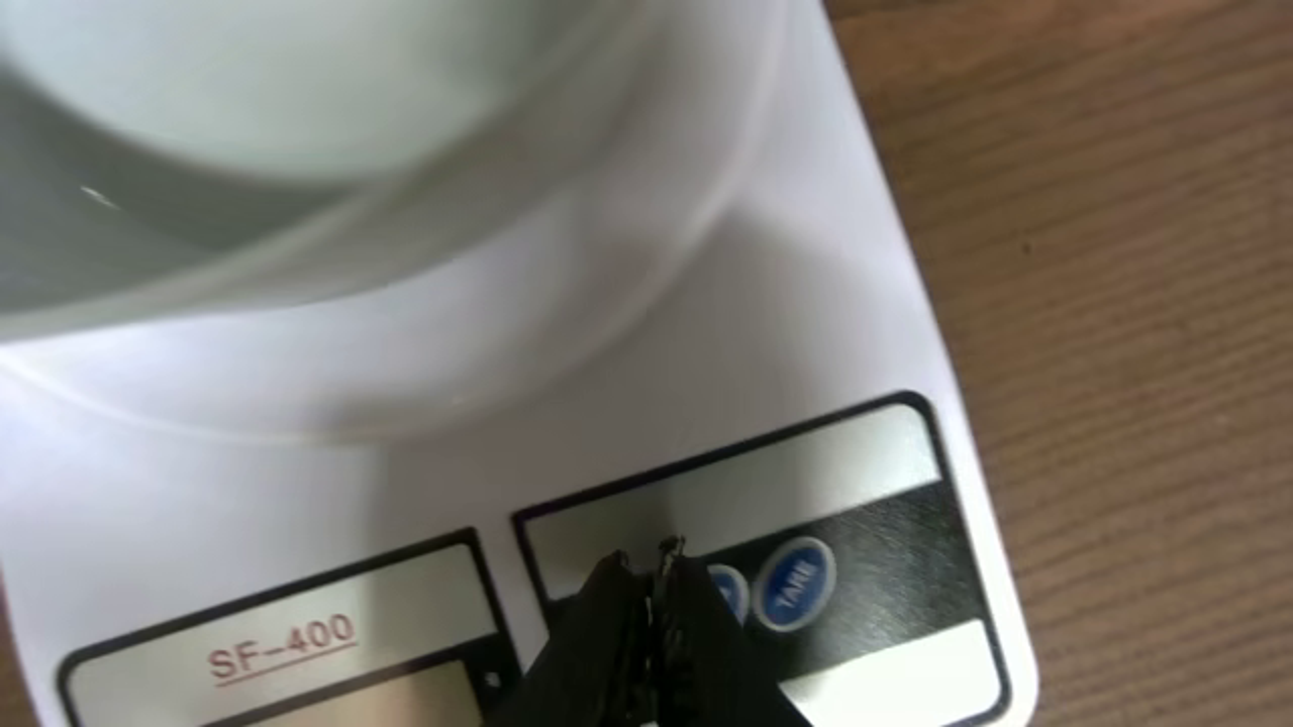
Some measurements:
Input: I'm about to grab the TARE button at (797, 576). How wide is it, in m? Reply in plain English.
Output: That'd be about 0.016 m.
Input: how far away is the TARE button at (797, 576) from the scale at (330, 582)
In m, please. Reply in plain English.
Output: That's roughly 0.073 m.
